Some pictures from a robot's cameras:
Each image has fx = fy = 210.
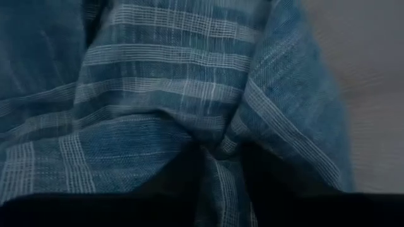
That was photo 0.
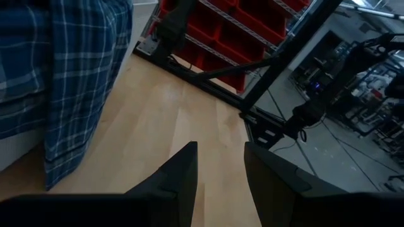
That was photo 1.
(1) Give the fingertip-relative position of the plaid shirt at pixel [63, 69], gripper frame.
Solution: left 14.2 centimetres; up 3.1 centimetres; forward 9.6 centimetres
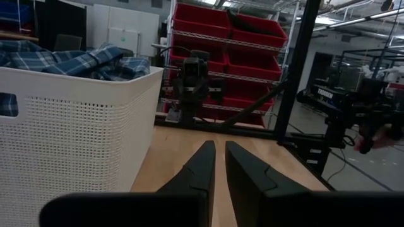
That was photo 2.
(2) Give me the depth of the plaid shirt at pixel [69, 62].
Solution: 24.7 centimetres
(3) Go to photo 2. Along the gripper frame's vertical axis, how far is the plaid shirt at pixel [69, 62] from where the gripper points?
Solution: up 3.2 centimetres
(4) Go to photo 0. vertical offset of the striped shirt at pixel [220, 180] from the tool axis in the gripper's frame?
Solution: down 0.2 centimetres
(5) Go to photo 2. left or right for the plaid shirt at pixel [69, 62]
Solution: left
